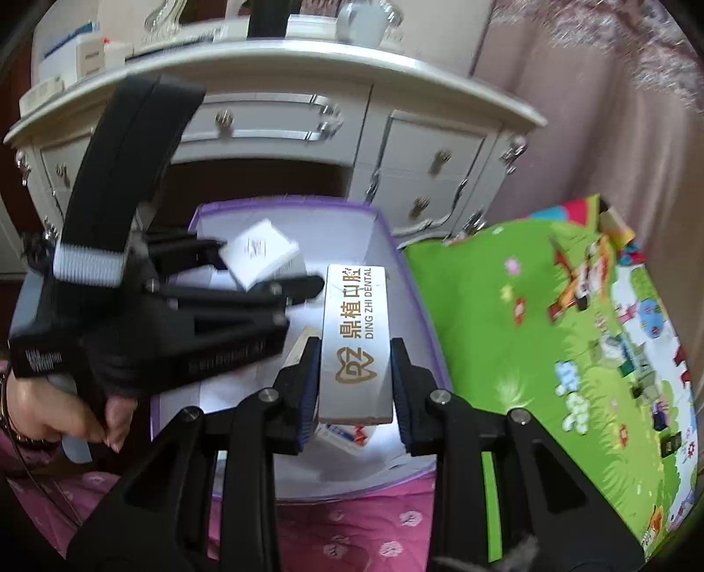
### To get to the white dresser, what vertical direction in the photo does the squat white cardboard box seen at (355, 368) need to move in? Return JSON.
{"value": "up"}

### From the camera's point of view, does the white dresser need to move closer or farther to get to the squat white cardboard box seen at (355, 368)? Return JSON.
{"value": "closer"}

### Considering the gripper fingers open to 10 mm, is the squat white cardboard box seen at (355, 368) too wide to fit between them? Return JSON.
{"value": true}

